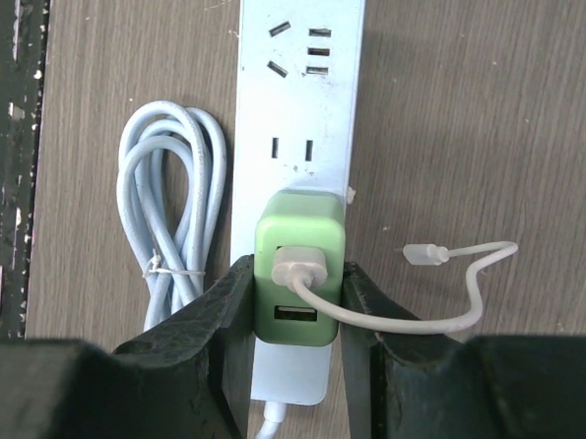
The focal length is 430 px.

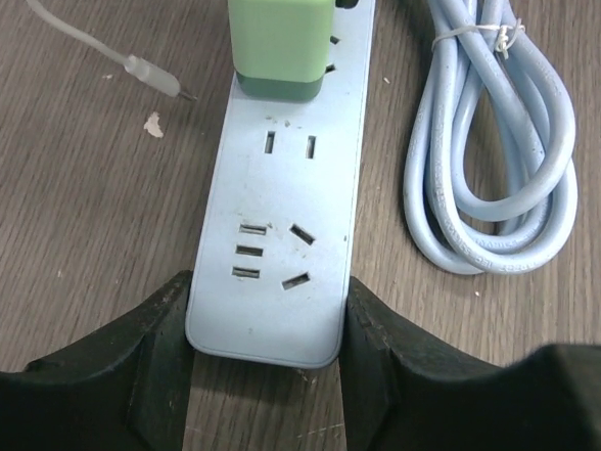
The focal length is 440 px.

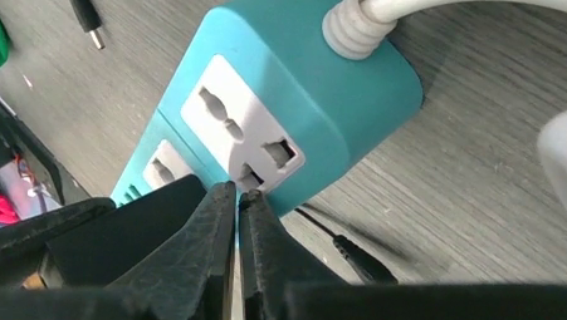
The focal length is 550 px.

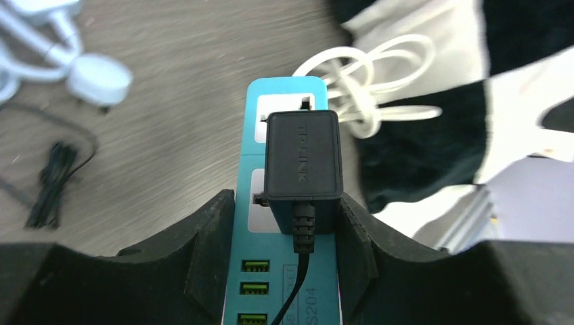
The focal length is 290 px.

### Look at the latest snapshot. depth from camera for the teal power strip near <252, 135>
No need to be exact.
163 millimeters

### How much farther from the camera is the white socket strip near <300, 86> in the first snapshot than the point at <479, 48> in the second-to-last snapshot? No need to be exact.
37 millimeters

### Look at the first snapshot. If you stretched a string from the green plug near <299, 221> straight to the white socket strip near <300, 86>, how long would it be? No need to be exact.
58 millimeters

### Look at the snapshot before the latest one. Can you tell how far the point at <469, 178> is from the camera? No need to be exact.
139 millimeters

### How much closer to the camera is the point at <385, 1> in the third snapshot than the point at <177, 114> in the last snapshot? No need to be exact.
157 millimeters

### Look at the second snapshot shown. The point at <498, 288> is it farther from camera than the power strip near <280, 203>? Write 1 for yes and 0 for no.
1

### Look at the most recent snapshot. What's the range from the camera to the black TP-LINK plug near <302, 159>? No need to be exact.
100 millimeters

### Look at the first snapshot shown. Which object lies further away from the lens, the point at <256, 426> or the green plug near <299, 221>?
the point at <256, 426>

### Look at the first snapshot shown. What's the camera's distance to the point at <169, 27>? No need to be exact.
238 millimeters

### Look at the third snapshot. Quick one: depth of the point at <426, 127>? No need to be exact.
139 millimeters

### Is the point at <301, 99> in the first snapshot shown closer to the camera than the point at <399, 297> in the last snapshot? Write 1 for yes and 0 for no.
0

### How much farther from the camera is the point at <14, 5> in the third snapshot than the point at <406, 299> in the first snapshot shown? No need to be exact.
96 millimeters

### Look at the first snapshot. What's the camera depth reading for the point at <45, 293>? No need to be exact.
275 millimeters

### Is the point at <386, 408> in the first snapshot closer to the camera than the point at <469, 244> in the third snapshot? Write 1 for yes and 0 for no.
1

